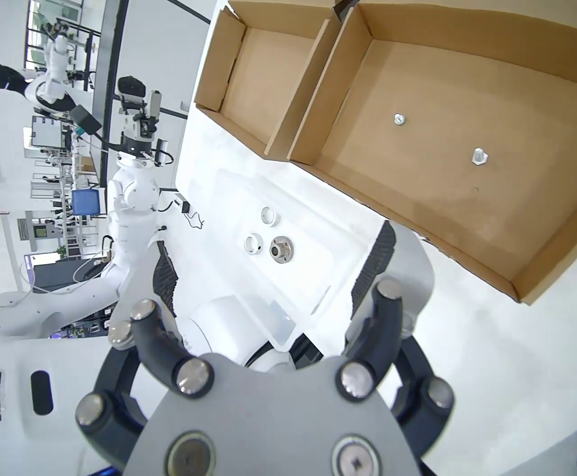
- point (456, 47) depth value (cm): 22.2
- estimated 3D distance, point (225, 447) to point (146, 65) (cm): 101.9
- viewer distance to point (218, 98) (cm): 54.4
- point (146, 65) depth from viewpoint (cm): 71.9
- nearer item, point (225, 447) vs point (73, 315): point (225, 447)
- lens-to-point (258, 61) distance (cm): 46.2
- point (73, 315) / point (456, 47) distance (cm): 86.3
